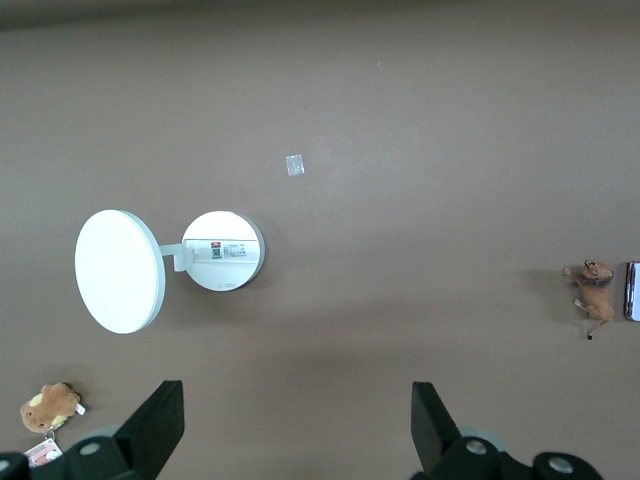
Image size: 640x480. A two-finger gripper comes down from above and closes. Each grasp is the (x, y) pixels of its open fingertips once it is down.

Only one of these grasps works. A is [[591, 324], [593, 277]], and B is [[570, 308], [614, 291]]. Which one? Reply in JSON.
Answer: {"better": "B", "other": "finger_hits_object"}

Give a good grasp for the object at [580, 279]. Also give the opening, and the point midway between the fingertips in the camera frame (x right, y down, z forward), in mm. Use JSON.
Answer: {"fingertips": [[577, 297], [610, 288]], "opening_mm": 46, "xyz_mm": [373, 68, 529]}

